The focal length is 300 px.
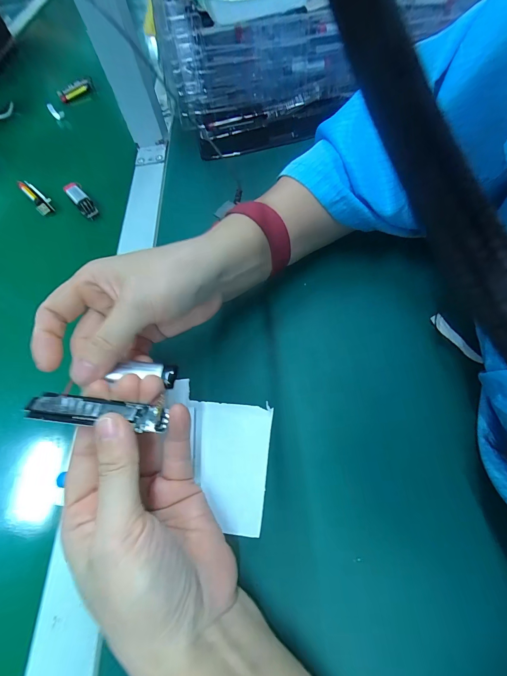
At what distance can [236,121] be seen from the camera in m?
0.39

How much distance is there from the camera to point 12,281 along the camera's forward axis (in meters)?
0.63

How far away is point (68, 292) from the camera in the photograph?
0.615ft

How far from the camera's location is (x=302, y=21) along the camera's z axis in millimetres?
320

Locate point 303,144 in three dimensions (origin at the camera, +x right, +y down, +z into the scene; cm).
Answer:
(6.4, -24.9, 39.1)

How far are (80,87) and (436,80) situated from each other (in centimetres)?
61.6

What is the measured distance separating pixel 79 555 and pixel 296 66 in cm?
48.4

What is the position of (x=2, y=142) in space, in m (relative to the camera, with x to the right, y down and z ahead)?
(-0.461, -0.360, 0.558)

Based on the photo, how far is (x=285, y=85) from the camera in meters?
0.36

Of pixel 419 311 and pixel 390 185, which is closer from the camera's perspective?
pixel 390 185

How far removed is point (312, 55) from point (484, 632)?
52.2 centimetres

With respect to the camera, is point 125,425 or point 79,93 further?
point 79,93

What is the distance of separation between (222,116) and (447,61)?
27.6 cm

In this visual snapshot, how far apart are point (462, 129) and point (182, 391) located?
250 mm

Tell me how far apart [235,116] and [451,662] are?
1.709ft

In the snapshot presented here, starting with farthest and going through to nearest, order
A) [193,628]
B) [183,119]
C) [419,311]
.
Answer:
[183,119] > [419,311] > [193,628]

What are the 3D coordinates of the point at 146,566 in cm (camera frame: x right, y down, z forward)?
(-4.3, 9.2, 12.2)

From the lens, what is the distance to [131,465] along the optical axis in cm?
14.1

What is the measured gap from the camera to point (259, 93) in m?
0.36

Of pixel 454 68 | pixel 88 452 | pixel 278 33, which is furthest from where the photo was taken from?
pixel 278 33

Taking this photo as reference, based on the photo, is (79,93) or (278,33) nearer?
(278,33)

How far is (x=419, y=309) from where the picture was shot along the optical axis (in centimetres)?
26.1

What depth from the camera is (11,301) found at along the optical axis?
622mm
